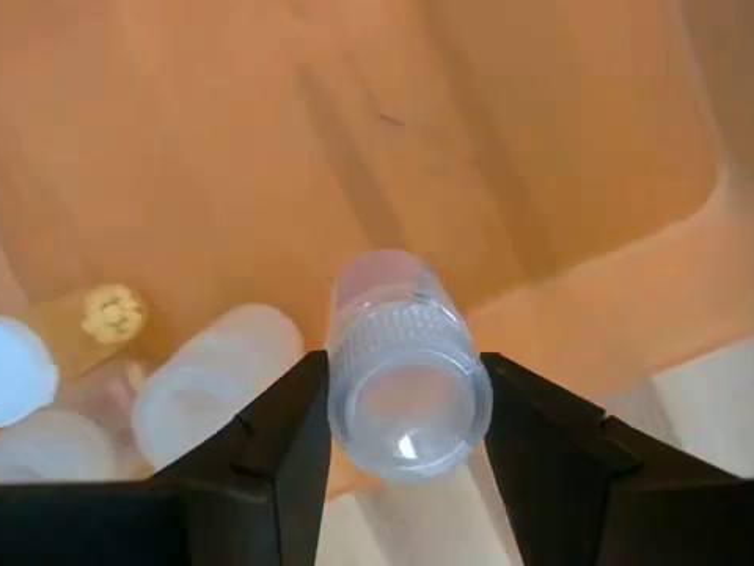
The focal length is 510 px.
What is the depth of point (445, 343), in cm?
8.8
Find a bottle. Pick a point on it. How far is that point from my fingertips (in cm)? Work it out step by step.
Where the fingertips would meet: pixel (413, 371), depth ≈ 10.9 cm
Bottle: pixel (409, 400), depth ≈ 8.9 cm
Forward = object depth - fingertip depth = 8.9 - 10.9 = -2.0 cm
Right of the fingertips ≈ -0.3 cm
Down from the fingertips ≈ 0.2 cm
Total distance = √(forward² + right² + down²) = √((-2.0)² + (-0.3)² + 0.2²) = 2.0 cm
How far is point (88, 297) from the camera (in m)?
0.176
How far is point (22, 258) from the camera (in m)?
0.178
